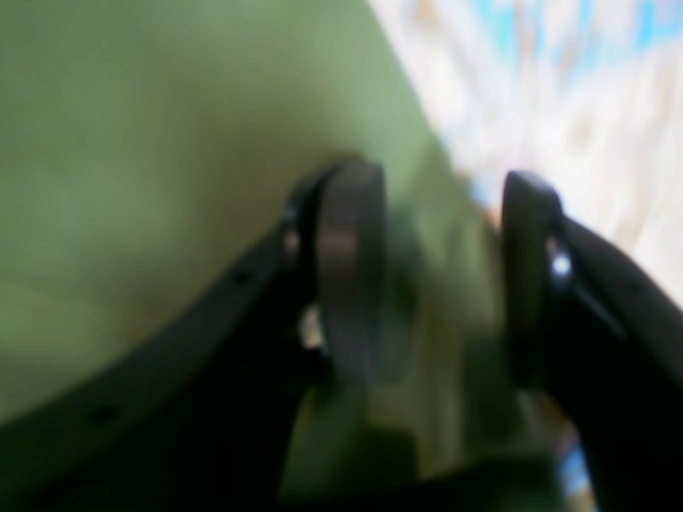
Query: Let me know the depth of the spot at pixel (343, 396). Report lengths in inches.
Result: About 4.7 inches
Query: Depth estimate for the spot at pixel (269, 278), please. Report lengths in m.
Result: About 0.086 meters
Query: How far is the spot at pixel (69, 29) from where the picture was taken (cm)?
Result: About 16.0 centimeters
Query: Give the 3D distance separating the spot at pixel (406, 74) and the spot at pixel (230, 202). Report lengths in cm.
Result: About 6.3 centimeters
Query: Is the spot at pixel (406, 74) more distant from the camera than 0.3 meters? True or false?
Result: False
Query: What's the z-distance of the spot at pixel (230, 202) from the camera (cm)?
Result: About 14.9 centimeters
